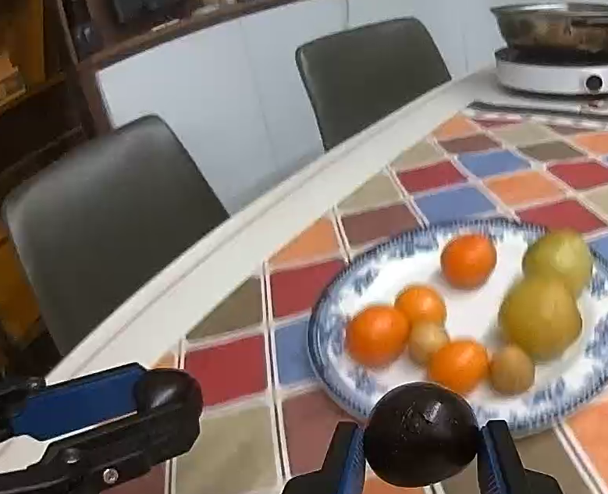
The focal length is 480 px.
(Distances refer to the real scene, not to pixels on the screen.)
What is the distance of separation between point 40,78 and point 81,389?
972mm

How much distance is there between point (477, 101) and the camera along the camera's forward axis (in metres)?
0.725

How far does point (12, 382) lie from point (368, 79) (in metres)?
0.899

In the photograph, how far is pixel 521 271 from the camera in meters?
0.327

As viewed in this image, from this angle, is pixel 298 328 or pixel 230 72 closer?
pixel 298 328

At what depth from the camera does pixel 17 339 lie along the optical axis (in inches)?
38.35

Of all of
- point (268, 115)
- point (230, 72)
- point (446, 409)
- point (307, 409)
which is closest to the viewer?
point (446, 409)

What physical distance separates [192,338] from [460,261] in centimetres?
22.0

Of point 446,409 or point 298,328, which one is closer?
point 446,409

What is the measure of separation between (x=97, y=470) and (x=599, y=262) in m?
0.329

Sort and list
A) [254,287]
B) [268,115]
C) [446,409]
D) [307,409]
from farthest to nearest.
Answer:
[268,115]
[254,287]
[307,409]
[446,409]

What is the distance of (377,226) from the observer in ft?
1.481

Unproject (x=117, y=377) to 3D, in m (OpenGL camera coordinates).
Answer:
(-0.072, -0.046, -0.168)

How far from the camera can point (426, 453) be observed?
0.100 metres

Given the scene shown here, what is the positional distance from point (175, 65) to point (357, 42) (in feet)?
1.296

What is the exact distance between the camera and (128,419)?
0.138 m

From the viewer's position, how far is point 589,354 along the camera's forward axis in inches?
9.33

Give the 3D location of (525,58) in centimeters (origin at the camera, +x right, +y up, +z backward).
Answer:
(34.7, 32.6, -69.8)

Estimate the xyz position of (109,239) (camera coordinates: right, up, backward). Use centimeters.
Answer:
(-34.8, 2.2, -80.9)

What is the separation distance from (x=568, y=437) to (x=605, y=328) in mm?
80

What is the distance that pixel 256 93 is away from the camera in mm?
1160

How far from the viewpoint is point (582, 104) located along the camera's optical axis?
63.5 centimetres
